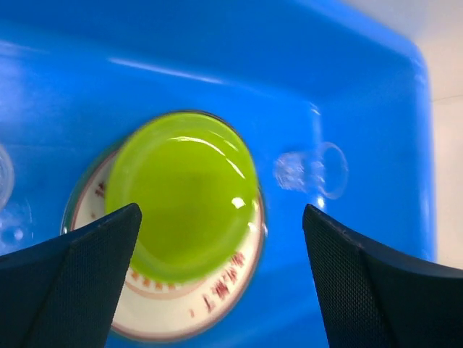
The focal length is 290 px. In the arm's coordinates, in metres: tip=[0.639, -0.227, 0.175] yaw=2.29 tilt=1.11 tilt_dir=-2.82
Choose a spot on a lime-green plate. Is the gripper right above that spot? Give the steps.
Lime-green plate: at (181, 196)
Going straight down, the gripper lands at: (129, 205)
Error right in the image ≈ 0.033 m
Error up in the image ≈ 0.008 m
Image right, in the arm's axes = (cos(yaw), sin(yaw)) = (cos(2.29), sin(2.29)) = (-0.659, 0.752)
Image up, in the arm's axes = (-sin(yaw), cos(yaw)) = (-0.752, -0.659)
Move = error right × image right + error up × image up = 0.033 × (-0.659, 0.752) + 0.008 × (-0.752, -0.659) = (-0.028, 0.020) m
New position = tip + move = (0.639, -0.227) + (-0.028, 0.020) = (0.611, -0.207) m
Length of the move = √((-0.028)² + 0.020²) = 0.034 m
Lined up (within 0.02 m)? 0.034 ≥ 0.02, so no
